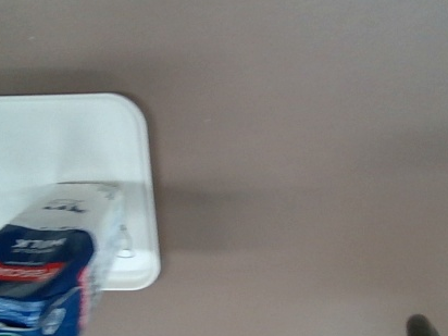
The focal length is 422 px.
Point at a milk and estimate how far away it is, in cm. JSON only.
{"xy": [22, 288], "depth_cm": 25.5}
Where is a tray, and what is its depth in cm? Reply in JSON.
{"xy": [1, 156], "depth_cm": 41.2}
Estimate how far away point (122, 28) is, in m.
0.367
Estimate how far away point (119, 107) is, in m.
0.389
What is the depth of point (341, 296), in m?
0.481
